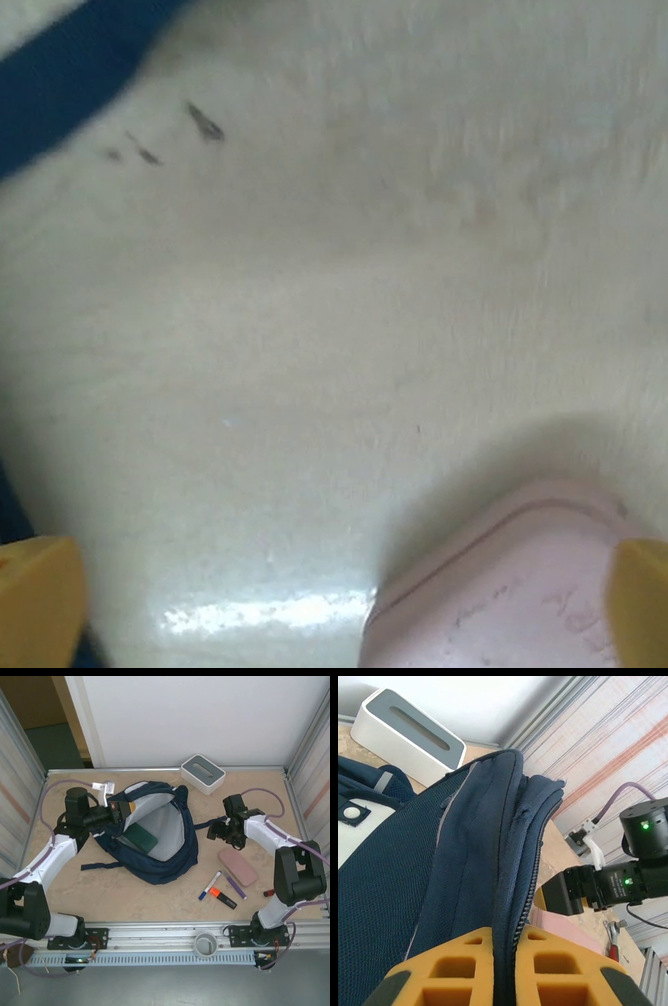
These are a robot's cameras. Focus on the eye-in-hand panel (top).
How far in the gripper's pointing direction does the blue strap located at (4, 103) lie beyond the fingertips? Roughly is fine. 9 cm
The pink case located at (499, 637) left of the gripper? (yes/no) No
State whether the blue strap located at (4, 103) appears left or right of the gripper. Left
Gripper frame: the blue strap located at (4, 103)'s up/down offset from the tool axis? Roughly is fine. Up by 6 cm
